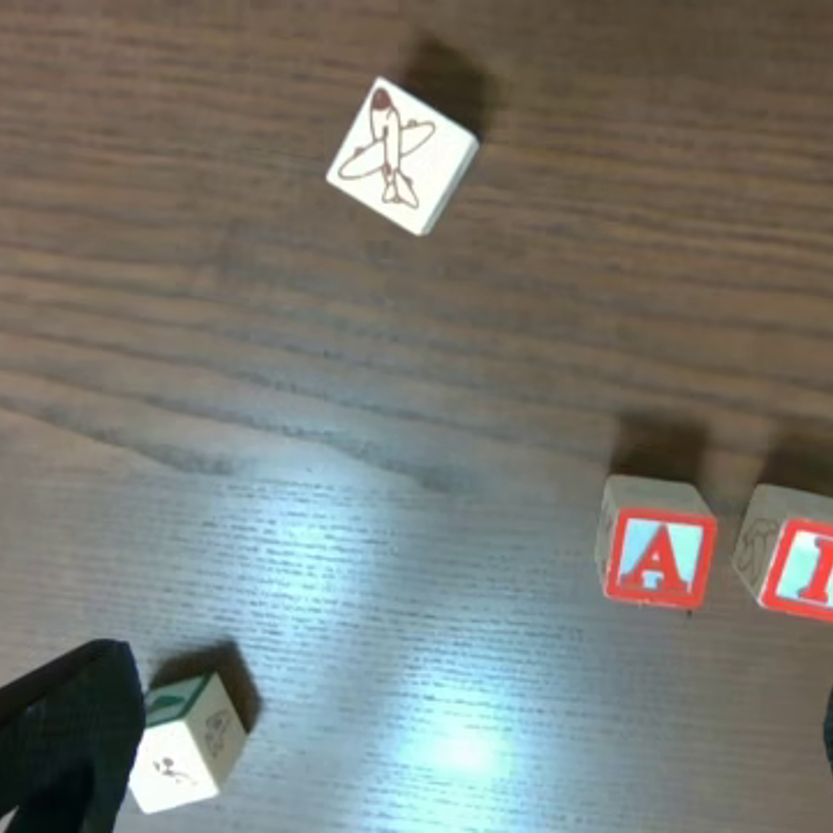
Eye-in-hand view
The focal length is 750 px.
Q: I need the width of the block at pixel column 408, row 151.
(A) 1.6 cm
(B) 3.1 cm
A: (B) 3.1 cm
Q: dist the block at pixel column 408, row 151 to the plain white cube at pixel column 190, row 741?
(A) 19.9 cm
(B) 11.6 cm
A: (A) 19.9 cm
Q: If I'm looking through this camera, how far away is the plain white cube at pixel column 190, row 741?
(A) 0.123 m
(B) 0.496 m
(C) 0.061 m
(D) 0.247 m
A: (D) 0.247 m
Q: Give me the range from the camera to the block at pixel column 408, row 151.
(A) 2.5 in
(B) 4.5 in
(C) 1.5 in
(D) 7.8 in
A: (D) 7.8 in
